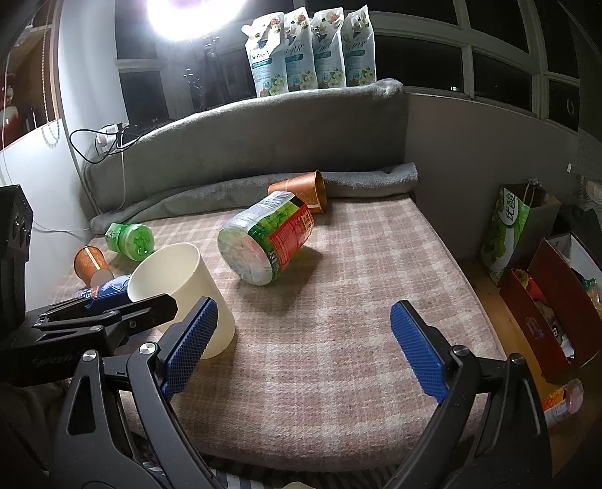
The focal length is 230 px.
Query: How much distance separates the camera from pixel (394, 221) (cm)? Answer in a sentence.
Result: Along the camera's viewing axis, pixel (394, 221) is 32.8 centimetres out.
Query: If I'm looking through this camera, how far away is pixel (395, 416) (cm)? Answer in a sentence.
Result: From the lens, pixel (395, 416) is about 12.6 centimetres away.
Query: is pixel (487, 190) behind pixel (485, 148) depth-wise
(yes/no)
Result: yes
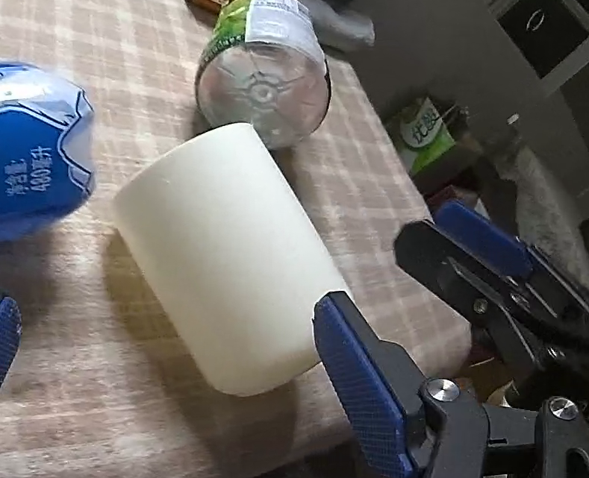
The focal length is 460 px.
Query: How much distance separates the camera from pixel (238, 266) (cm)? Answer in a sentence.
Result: Along the camera's viewing axis, pixel (238, 266) is 16.0 centimetres out.
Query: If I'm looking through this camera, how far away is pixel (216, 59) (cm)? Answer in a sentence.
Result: From the lens, pixel (216, 59) is about 24.0 centimetres away.
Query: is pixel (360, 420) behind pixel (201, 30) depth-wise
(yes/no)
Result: no
